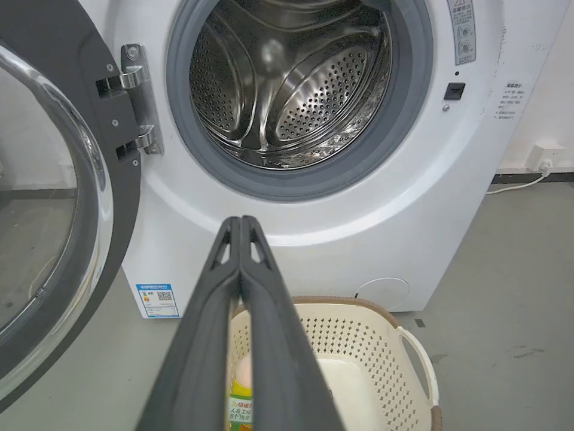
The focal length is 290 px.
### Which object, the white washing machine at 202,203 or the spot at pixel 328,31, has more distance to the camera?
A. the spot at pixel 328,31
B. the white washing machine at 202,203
A. the spot at pixel 328,31

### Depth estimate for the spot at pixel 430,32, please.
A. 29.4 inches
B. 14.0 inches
B. 14.0 inches

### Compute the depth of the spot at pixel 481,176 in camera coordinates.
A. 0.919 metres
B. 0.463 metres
B. 0.463 metres

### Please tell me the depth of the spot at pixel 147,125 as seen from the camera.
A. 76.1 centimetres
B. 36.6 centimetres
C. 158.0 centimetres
B. 36.6 centimetres

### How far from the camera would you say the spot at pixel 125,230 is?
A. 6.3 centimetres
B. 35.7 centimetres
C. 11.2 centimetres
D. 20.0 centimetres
B. 35.7 centimetres

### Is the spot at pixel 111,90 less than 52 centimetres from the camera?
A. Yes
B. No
A. Yes

